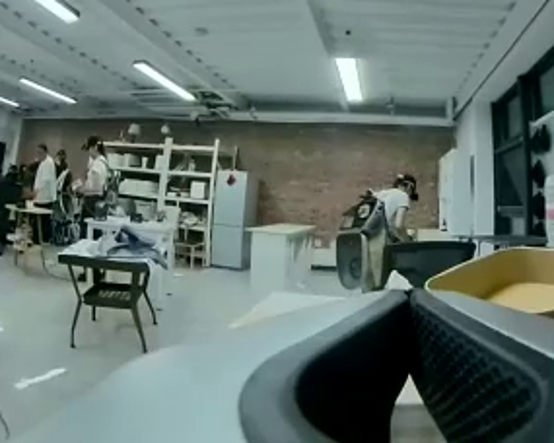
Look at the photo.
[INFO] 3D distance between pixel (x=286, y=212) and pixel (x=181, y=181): 7.6 feet
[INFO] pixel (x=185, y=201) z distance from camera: 20.8 feet
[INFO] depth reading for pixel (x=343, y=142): 19.1 feet
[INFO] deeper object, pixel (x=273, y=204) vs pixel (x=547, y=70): pixel (x=273, y=204)
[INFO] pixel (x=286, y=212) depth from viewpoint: 20.7 feet
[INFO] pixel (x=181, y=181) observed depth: 21.7 feet
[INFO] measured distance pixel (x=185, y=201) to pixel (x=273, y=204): 5.7 feet
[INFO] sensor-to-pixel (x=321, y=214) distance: 19.9 feet
